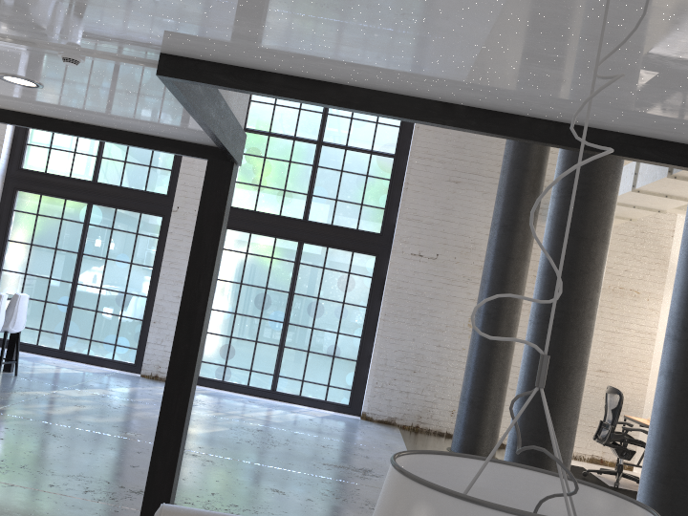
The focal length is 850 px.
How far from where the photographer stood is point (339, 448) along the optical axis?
876cm

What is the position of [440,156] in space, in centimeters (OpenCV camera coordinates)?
(130, -137, 1145)

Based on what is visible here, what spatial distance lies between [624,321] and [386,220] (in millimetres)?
3419

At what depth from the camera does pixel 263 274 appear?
11710mm

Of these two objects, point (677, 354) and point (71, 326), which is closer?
point (677, 354)

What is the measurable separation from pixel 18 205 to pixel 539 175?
7091mm

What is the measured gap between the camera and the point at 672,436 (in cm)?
385

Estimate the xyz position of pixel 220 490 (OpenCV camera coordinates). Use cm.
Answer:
(-90, 168, 608)

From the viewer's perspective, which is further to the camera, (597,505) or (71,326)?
(71,326)

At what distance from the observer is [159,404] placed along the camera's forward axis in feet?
30.6

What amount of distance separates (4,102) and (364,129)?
24.1ft

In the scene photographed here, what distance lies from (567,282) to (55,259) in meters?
7.60

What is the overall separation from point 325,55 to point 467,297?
8.85 m

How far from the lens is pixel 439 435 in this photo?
36.7 feet

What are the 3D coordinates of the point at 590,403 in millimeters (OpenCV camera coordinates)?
(3240, 1922, 11270)

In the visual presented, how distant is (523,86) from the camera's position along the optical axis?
106 inches

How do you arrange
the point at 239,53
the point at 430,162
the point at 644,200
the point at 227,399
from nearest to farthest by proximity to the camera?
the point at 239,53 → the point at 644,200 → the point at 227,399 → the point at 430,162

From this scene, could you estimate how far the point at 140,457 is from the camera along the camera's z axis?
21.8ft

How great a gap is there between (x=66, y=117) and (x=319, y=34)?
2905 mm

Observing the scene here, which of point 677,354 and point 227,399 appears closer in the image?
point 677,354

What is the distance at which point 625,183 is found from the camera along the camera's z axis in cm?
819

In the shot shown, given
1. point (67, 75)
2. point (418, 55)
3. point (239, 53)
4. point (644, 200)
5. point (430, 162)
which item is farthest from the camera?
point (430, 162)

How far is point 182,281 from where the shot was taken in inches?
448
